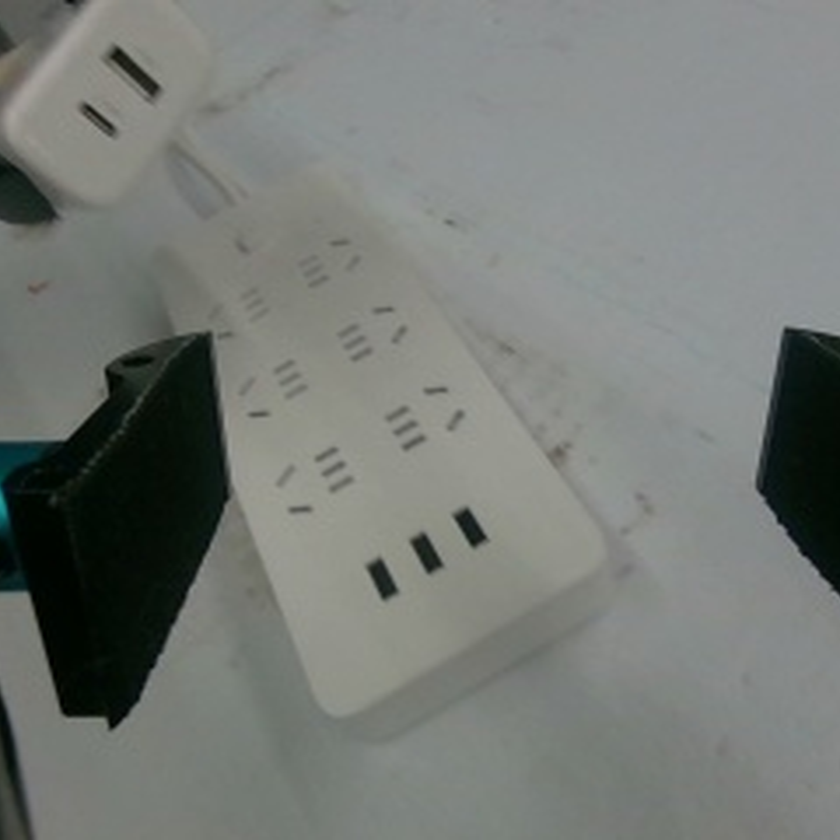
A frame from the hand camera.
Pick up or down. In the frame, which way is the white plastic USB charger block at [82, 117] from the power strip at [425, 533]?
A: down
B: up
B
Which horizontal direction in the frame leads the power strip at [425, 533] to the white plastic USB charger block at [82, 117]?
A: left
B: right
A
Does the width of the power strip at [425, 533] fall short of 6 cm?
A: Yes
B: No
B
